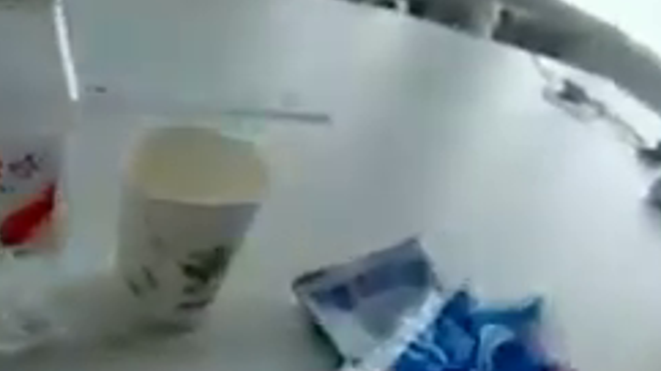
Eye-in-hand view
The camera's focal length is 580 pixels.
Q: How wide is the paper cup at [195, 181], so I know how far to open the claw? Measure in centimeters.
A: That'd be about 5.5 centimeters.
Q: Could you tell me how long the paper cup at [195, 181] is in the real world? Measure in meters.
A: My estimate is 0.097 meters.
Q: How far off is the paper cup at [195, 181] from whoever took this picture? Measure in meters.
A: Around 0.282 meters.
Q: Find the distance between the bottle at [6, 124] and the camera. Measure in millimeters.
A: 170 millimeters or so.
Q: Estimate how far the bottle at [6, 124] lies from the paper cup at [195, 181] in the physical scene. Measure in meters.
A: 0.120 meters
